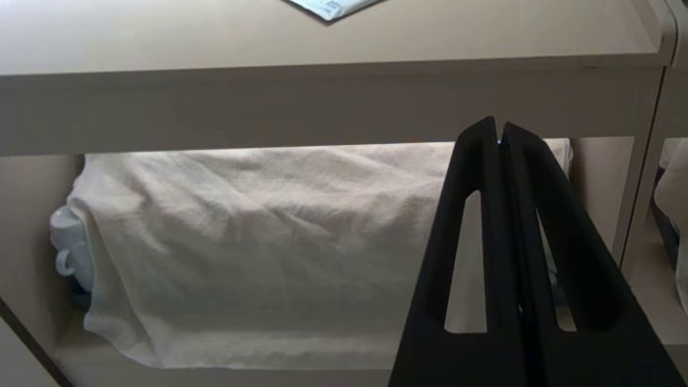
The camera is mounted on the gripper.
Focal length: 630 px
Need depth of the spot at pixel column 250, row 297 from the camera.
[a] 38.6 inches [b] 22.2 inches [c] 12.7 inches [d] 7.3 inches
[a]
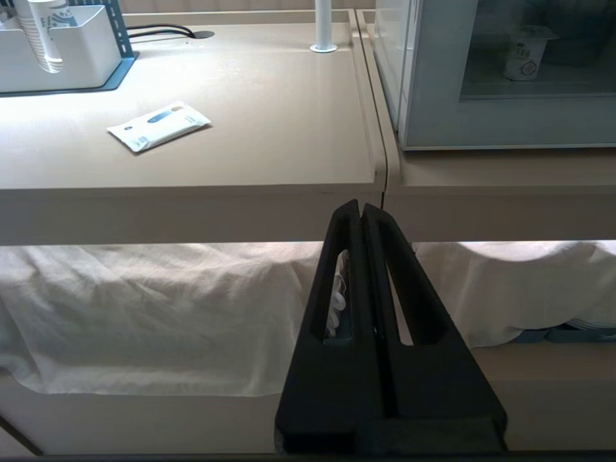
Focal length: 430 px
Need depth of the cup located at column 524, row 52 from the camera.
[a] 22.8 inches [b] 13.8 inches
[a]
